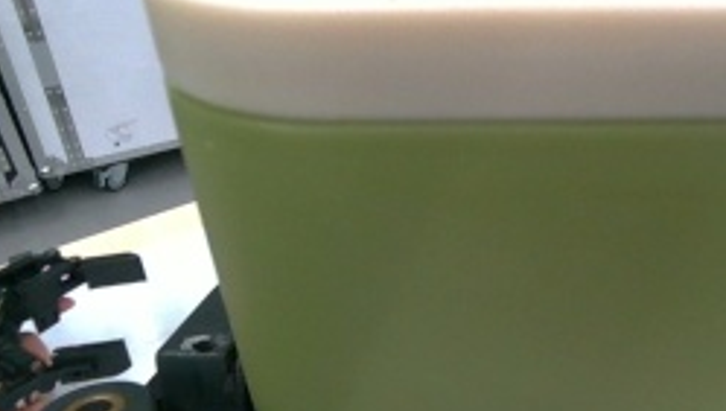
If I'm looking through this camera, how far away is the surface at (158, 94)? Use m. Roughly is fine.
approx. 2.01 m
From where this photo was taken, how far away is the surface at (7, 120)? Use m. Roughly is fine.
approx. 1.82 m
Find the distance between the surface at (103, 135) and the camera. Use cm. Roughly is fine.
approx. 199 cm
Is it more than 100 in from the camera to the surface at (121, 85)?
no
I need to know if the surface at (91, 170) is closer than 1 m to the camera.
no
